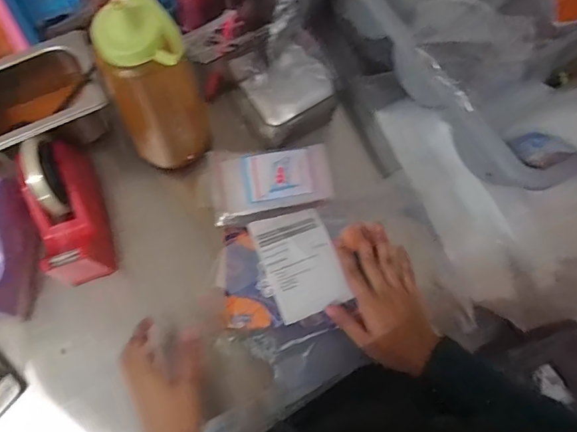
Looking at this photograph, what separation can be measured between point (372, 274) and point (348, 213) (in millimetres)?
92

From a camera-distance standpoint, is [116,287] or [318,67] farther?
[116,287]

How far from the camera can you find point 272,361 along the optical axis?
0.49m

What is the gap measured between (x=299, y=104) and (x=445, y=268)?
0.840 ft

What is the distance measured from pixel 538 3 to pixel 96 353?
2.443 feet

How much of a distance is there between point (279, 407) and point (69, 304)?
0.989ft

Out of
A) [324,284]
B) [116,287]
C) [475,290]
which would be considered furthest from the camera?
[116,287]

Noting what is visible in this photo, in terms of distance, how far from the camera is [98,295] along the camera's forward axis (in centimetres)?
56.0

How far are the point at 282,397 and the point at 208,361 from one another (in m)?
0.09

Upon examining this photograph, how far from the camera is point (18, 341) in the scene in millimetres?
503

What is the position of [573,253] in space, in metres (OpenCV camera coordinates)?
(0.333, 0.044, 0.533)

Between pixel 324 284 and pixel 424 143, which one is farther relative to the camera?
pixel 424 143

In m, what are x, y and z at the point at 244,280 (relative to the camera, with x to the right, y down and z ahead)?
(-0.047, 0.070, 0.457)

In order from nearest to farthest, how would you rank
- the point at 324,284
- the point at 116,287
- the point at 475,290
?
the point at 324,284
the point at 475,290
the point at 116,287

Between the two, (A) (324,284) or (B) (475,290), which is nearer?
(A) (324,284)

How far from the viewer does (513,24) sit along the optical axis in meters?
0.51

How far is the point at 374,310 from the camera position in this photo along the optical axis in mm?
440

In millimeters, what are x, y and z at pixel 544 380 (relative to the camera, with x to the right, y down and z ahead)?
(591, 383, 1053)

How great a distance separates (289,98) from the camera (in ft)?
1.69

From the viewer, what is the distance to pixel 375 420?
40.9cm

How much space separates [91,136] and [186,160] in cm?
13.1

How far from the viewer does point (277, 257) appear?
0.47 meters

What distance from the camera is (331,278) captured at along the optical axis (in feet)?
1.50
